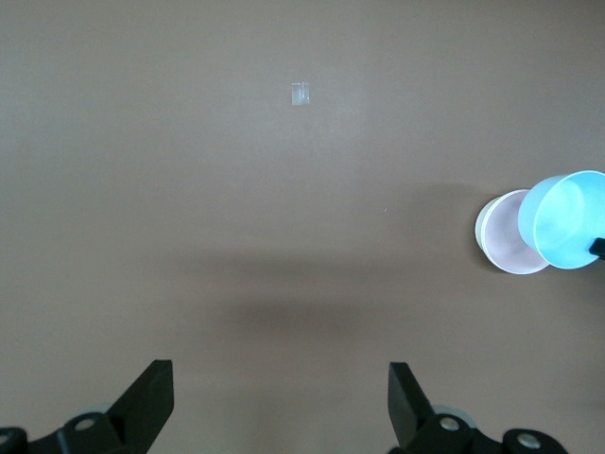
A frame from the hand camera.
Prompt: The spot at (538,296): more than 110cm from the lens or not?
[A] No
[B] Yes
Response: A

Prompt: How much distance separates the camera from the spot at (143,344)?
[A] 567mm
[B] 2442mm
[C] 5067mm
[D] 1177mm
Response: A

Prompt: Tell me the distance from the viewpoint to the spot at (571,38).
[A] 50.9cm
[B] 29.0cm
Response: A

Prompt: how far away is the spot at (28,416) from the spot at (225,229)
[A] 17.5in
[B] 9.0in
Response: A

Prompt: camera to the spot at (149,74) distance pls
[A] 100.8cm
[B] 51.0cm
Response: B

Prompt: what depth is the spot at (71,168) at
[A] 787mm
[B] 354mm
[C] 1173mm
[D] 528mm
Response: D

